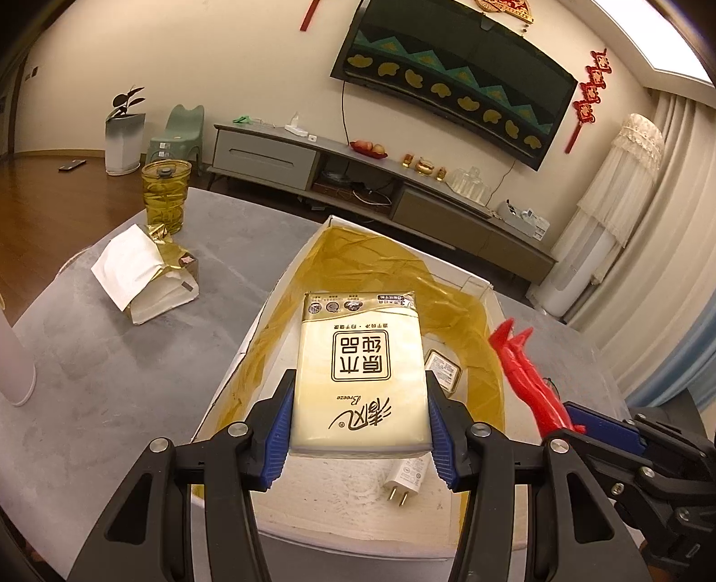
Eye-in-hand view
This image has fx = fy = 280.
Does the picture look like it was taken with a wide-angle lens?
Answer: Yes, the view is strongly curved and the corners are darkened, as with a fisheye lens.
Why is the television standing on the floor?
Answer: It isn't; it's mounted on the wall.
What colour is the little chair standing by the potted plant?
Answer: Green
Distance from the cream tissue pack at (359, 373) to the spot at (498, 419)? No need to be exact.
Answer: 0.2 m.
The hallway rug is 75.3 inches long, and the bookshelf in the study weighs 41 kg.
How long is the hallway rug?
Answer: The hallway rug is 75.3 inches long.
farther from camera: the cream tissue pack at (359, 373) than the spot at (144, 273)? Yes or no?
Answer: No.
How far is the spot at (313, 107) from where the picture was taken? No need to be exact.
Answer: 1.4 m.
